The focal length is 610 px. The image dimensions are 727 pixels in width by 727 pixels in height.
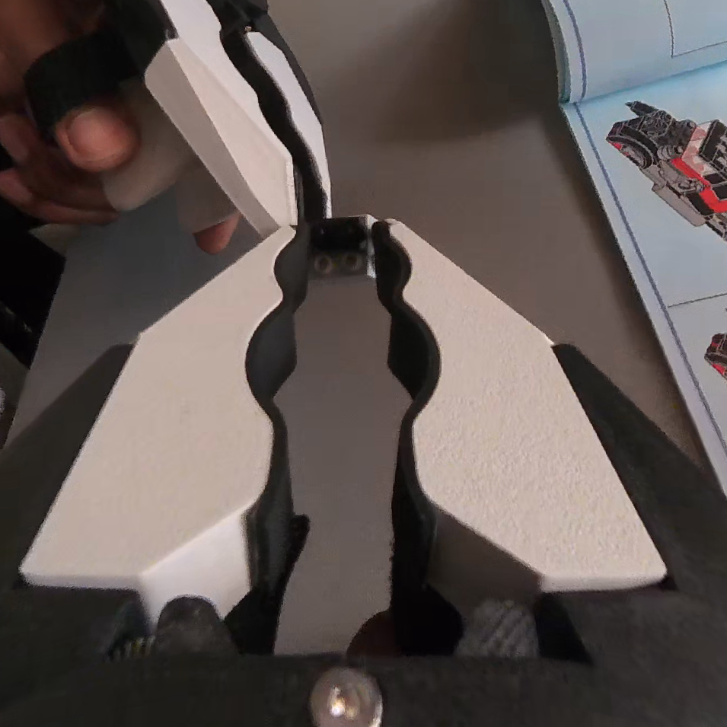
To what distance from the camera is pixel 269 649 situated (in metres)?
0.206

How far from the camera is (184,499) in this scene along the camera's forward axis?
0.074 metres

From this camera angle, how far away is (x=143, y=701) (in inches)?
2.13

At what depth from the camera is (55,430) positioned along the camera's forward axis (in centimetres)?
8.0

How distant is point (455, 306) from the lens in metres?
0.106

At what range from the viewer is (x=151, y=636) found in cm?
6.8

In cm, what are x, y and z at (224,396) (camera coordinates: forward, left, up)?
(8.6, 2.0, -0.4)

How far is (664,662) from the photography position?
6.3 centimetres

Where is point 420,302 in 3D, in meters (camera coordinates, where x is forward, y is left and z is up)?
(0.106, -0.009, 0.012)

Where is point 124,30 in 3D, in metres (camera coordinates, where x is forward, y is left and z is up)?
(0.152, 0.065, 0.090)

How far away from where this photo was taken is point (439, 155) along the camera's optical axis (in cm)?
25.6

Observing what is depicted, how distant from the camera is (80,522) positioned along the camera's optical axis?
7.1cm
